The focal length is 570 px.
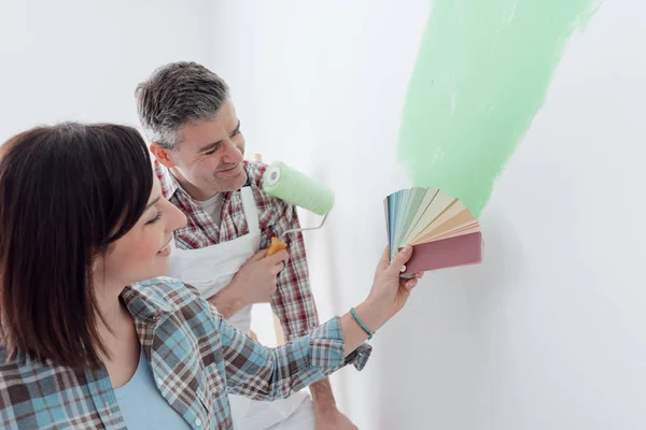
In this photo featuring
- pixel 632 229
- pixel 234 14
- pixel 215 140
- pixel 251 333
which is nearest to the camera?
pixel 632 229

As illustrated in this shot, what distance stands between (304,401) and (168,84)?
743mm

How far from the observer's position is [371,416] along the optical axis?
4.12ft

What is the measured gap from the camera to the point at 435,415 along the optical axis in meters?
1.01

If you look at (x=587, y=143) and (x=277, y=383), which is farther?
(x=277, y=383)

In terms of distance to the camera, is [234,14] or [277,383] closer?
[277,383]

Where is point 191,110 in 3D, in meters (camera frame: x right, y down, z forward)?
(-0.25, -0.20, 1.09)

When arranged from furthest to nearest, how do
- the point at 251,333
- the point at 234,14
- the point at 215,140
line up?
1. the point at 234,14
2. the point at 251,333
3. the point at 215,140

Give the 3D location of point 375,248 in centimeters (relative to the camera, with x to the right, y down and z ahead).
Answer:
(11, 7, 117)

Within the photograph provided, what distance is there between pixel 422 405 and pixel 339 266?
41 centimetres

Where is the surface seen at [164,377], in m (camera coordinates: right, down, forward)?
(-0.22, 0.23, 0.80)

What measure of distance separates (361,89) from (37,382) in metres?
0.79

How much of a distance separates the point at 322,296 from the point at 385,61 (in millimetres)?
674

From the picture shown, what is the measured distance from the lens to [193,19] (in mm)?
2465

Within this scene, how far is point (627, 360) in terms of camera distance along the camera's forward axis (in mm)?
657

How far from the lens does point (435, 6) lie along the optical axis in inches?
36.0

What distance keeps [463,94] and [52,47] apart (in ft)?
6.36

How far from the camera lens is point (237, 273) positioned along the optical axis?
1238 mm

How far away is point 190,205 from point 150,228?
0.48m

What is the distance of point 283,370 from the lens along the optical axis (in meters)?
0.96

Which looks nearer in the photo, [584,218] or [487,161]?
[584,218]

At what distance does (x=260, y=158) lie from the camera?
1.71 m

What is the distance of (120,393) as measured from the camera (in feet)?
2.52
